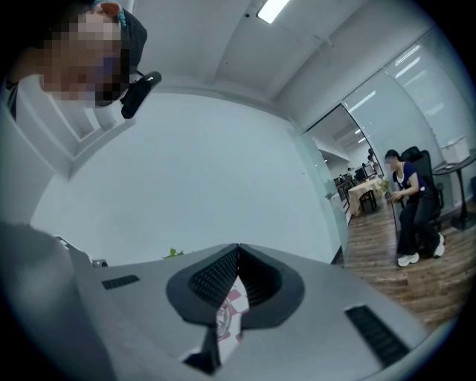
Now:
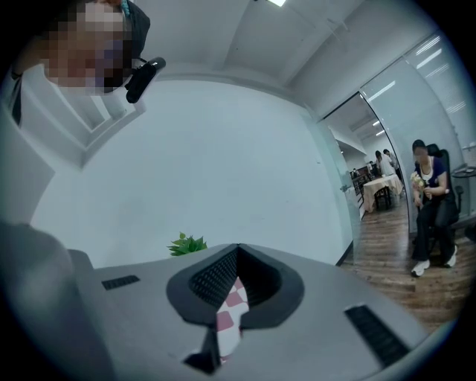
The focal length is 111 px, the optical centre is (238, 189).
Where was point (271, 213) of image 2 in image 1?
[259, 224]
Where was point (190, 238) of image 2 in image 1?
[181, 253]
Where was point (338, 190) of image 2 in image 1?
[323, 198]
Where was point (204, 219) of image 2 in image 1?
[194, 233]
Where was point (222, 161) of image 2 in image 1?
[211, 175]
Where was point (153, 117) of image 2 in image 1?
[143, 130]
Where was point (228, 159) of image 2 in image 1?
[217, 174]
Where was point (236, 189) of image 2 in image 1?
[224, 203]
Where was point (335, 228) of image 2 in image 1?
[322, 235]
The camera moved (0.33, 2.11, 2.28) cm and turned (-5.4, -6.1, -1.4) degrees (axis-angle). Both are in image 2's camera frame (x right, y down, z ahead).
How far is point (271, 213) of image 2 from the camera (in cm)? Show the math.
Same point in image 1: (259, 224)
Lens distortion: small
With the camera's turn undone = (259, 224) rotated by (5.4, 6.1, 1.4) degrees = (270, 214)
Disparity in x = 270 - 271 = -1 px, too small to triangulate
Depth ≈ 78.3 cm
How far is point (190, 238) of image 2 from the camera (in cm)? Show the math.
Same point in image 1: (181, 253)
Lens distortion: too large to triangulate
Depth ≈ 51.2 cm
